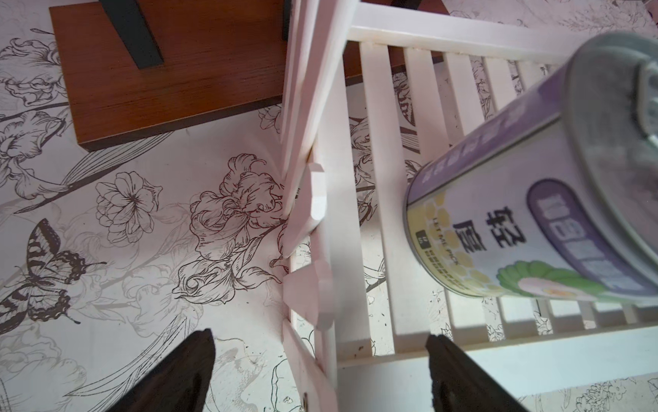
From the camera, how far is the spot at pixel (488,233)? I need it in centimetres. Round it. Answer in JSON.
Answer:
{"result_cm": 9}
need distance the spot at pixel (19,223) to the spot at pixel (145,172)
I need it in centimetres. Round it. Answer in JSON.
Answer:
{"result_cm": 10}
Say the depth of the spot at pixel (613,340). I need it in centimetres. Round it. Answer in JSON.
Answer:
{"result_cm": 14}
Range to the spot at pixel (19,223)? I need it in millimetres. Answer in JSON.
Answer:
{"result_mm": 205}
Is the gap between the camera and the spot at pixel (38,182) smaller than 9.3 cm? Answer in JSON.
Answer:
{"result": false}
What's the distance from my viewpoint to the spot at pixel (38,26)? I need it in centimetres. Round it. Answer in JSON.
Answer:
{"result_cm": 25}
